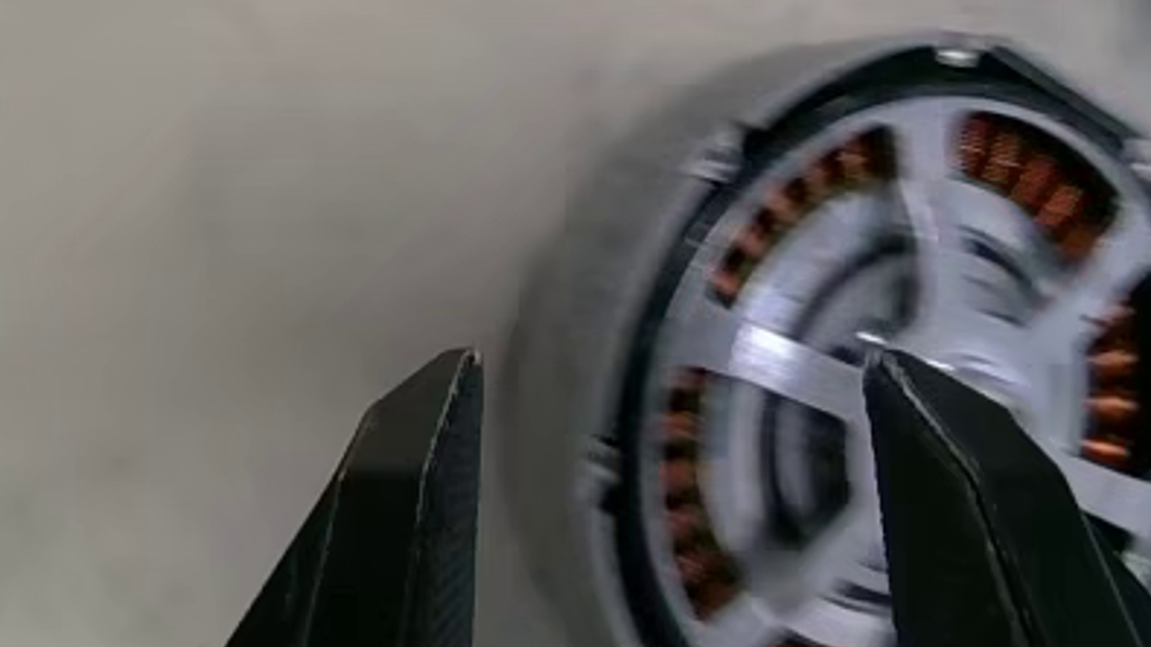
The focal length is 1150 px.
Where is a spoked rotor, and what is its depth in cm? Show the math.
Location: (802, 371)
Opposite edges: (605, 631), (1134, 134)
Size in pixels = √((1134 − 605)² + (631 − 134)²) = 726 px
True size ≈ 8.4 cm
Depth = focal length × true size ÷ size in pixels = 1150 × 8.4 ÷ 726 = 13.3 cm
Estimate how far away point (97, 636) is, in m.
0.121
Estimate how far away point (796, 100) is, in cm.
11.5
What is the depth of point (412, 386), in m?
0.093
